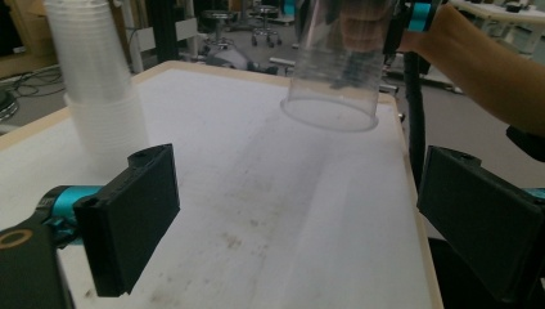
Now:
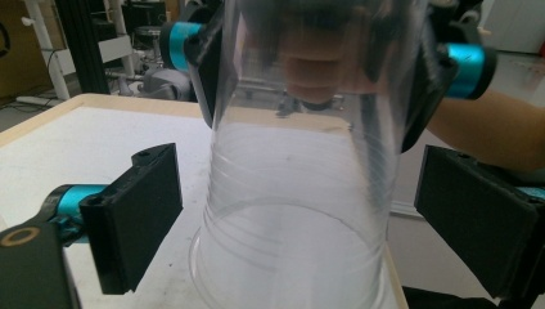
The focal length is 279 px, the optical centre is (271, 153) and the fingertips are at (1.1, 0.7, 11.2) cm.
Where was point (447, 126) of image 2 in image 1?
[478, 87]
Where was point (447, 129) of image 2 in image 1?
[479, 90]
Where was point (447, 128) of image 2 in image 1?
[478, 89]
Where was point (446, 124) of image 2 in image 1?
[477, 85]
